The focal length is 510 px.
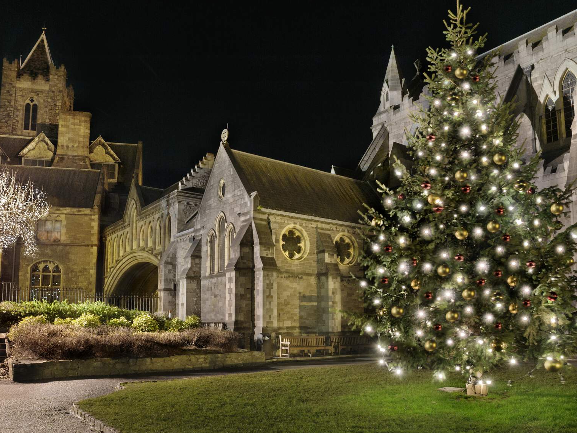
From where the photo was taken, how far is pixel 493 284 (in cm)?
1001

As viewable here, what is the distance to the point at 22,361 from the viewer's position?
14.1 m

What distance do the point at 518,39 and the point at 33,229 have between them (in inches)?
1476

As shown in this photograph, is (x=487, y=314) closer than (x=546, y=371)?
Yes

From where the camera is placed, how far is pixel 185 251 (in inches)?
1159

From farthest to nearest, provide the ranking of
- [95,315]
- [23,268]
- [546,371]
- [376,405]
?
[23,268] → [95,315] → [546,371] → [376,405]

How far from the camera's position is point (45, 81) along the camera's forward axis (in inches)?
2388

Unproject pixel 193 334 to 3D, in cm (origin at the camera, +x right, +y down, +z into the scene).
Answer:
(-342, 422, 1844)

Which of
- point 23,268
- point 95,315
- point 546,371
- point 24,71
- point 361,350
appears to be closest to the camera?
point 546,371

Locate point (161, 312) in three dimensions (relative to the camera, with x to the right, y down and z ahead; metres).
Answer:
(-7.39, 5.58, 29.96)

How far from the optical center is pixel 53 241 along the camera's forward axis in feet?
137

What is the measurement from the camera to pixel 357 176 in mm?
33885

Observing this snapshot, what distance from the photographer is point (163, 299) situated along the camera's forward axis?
29883 mm

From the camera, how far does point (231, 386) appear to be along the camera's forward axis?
12.1m

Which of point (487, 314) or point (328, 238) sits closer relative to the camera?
point (487, 314)

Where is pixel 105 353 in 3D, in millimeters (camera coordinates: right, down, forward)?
(-5558, 4152, 15585)

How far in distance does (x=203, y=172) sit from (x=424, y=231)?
28670mm

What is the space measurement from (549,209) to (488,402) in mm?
3998

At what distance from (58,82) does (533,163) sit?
61299 mm

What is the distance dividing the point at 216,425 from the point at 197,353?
9553 mm

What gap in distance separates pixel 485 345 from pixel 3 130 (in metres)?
61.7

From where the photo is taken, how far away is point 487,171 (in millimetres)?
10551

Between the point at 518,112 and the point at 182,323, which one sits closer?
the point at 182,323
